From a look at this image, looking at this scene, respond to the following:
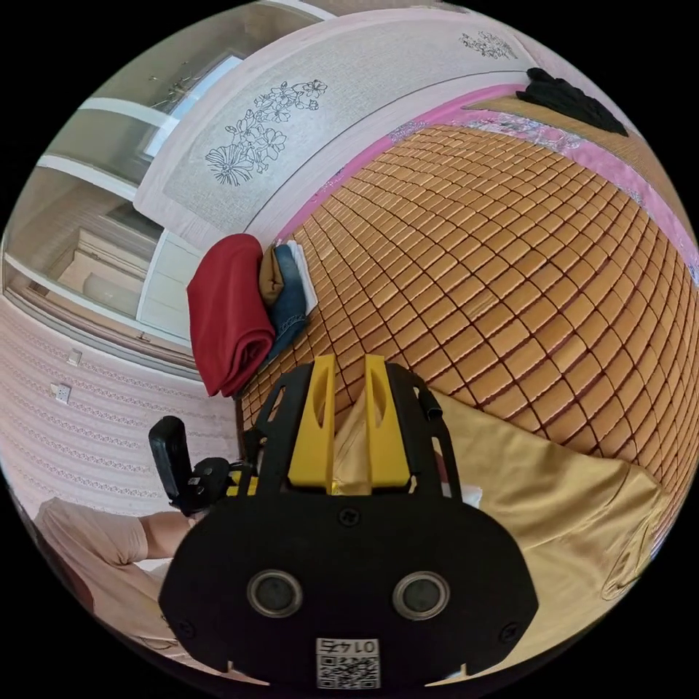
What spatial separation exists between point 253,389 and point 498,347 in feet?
1.287

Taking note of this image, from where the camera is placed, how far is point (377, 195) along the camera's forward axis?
1.028 ft

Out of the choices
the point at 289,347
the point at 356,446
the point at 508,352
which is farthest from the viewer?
the point at 289,347

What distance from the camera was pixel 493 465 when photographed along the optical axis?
0.127 meters

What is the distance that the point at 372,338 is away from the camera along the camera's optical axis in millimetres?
236

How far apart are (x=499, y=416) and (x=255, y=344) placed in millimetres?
301

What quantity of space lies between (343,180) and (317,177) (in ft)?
0.270

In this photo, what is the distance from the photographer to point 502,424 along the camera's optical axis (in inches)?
5.22

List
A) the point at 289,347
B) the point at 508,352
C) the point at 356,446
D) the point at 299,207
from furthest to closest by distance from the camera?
the point at 299,207 > the point at 289,347 > the point at 356,446 > the point at 508,352

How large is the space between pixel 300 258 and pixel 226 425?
1275 mm

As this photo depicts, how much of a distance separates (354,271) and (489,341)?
20.9 centimetres

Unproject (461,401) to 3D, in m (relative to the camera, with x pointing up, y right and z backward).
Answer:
(-0.038, 0.097, -0.160)

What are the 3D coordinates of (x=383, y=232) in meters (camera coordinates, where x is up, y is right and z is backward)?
(0.189, 0.051, -0.276)

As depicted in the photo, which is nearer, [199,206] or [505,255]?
[505,255]

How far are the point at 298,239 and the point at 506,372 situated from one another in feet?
1.615

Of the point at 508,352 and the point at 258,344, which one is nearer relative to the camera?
the point at 508,352

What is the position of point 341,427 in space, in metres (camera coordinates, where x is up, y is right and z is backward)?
(-0.079, -0.010, -0.225)

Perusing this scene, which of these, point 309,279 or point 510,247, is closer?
point 510,247

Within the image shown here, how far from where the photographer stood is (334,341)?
27.1cm

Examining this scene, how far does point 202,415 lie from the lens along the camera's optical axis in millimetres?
1081

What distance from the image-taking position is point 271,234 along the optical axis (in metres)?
0.528

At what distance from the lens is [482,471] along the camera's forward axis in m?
0.131

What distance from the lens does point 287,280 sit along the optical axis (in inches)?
12.68
